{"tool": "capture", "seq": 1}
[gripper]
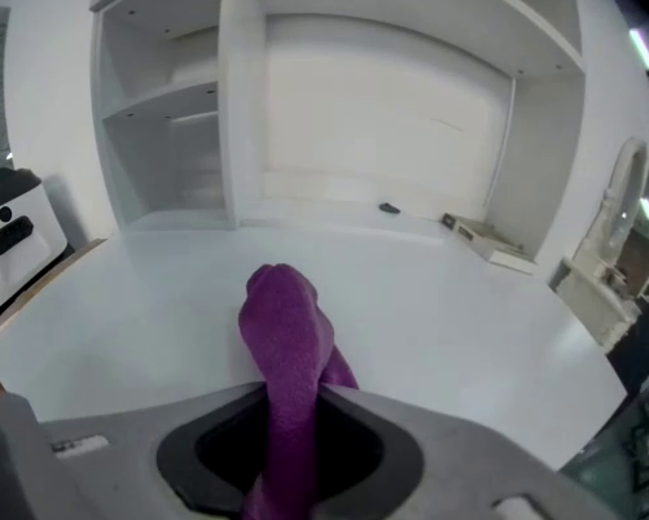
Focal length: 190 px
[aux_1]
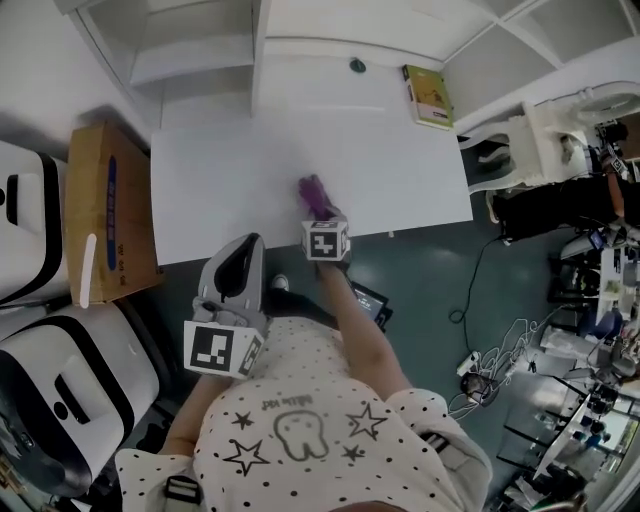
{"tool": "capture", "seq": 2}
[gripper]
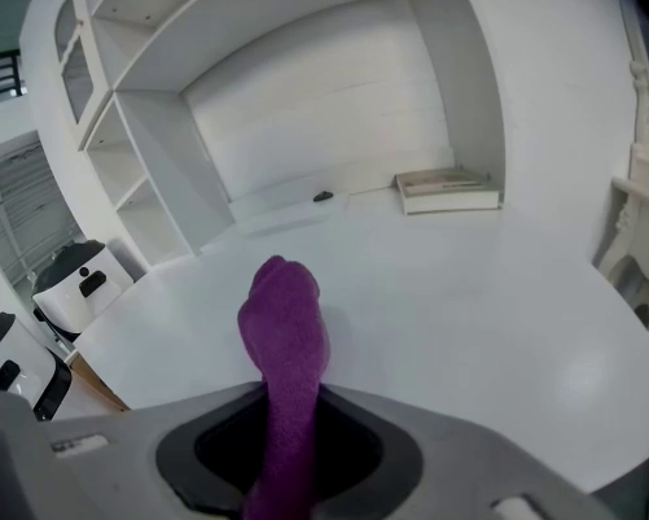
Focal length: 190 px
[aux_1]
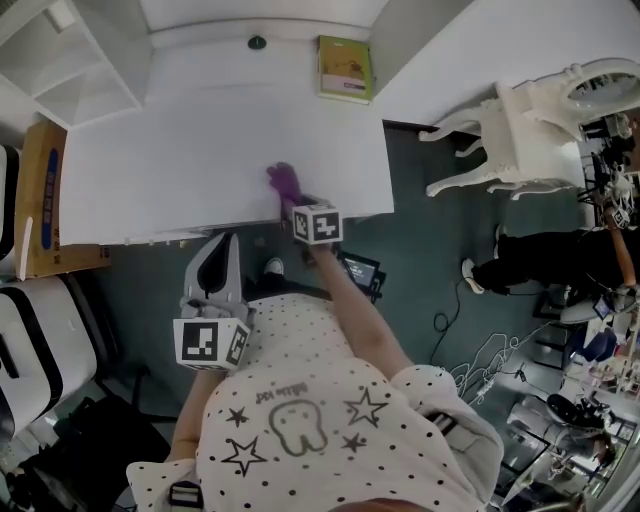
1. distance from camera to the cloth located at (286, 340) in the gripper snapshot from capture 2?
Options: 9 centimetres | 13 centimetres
9 centimetres
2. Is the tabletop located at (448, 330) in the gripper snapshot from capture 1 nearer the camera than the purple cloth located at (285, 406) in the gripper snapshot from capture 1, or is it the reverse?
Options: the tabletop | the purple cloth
the purple cloth
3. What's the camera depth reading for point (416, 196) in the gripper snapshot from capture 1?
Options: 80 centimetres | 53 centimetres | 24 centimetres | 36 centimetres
53 centimetres
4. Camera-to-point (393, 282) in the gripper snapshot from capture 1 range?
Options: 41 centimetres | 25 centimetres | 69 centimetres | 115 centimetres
25 centimetres
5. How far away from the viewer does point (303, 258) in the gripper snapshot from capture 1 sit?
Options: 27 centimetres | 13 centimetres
27 centimetres
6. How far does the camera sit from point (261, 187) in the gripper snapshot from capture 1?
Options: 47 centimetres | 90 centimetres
47 centimetres
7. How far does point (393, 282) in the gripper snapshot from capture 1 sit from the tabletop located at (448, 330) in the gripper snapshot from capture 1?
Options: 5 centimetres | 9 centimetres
9 centimetres
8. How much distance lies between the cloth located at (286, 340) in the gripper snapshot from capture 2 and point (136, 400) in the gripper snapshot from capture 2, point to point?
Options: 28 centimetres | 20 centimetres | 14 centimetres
20 centimetres
